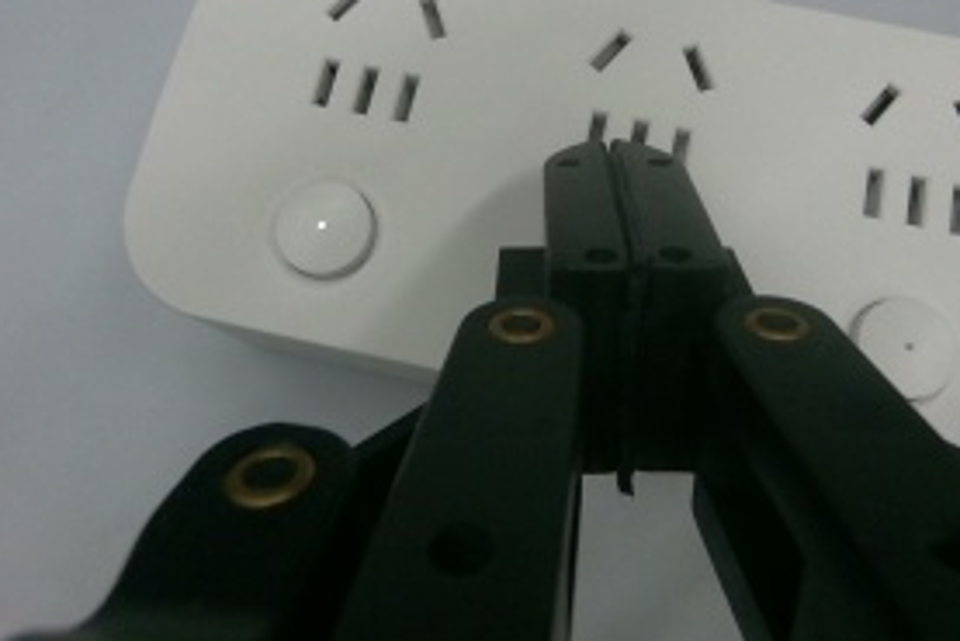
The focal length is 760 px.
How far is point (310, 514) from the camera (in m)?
0.060
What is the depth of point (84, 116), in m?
0.148
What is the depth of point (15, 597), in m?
0.126
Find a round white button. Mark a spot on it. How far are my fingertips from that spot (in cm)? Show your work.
Where the fingertips would meet: pixel (588, 213), depth ≈ 10.8 cm
Round white button: pixel (324, 220), depth ≈ 11.0 cm
Forward = object depth − fingertip depth = 11.0 − 10.8 = 0.2 cm
Right of the fingertips ≈ -3.8 cm
Down from the fingertips ≈ 0.1 cm
Distance = √(forward² + right² + down²) = √(0.2² + (-3.8)² + 0.1²) = 3.8 cm
